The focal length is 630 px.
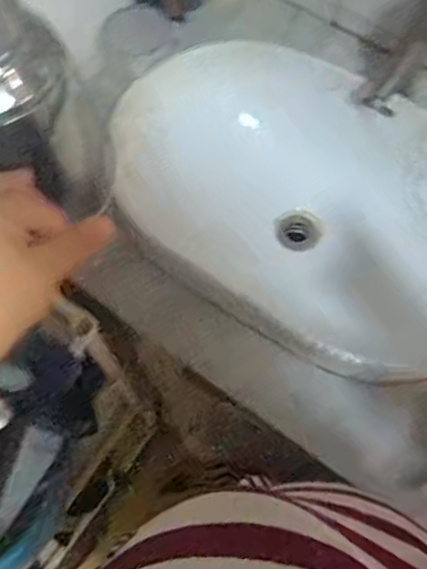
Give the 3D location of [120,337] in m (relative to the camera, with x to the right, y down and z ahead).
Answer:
(-0.126, 0.073, 0.842)

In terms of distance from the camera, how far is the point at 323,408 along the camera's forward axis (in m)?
0.764

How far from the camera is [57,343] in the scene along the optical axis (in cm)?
79.3

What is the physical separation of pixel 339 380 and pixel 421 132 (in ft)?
1.273

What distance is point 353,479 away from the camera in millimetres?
743

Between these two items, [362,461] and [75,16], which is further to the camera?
[75,16]

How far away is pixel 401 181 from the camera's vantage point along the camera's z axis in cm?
94.0

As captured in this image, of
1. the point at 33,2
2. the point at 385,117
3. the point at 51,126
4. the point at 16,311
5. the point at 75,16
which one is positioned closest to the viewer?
the point at 16,311

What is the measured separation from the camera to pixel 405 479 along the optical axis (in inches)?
28.69

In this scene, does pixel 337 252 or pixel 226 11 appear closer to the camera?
pixel 337 252

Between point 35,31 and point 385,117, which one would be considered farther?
point 385,117

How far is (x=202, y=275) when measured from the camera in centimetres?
79.3

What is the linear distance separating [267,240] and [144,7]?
1.262ft

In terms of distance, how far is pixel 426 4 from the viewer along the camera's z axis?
0.880 metres

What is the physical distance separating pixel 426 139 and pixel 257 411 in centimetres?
45.9

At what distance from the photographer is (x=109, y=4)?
35.27 inches

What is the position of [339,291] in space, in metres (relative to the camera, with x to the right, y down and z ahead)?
(0.186, 0.010, 0.942)

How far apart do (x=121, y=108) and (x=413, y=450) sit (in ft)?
1.872

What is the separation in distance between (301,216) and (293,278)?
3.84 inches

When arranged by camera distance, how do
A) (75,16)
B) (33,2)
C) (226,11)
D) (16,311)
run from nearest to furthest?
1. (16,311)
2. (33,2)
3. (75,16)
4. (226,11)

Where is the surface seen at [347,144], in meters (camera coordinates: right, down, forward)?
(0.201, -0.212, 0.967)

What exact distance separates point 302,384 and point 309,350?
0.043 meters

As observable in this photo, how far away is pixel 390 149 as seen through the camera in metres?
0.936
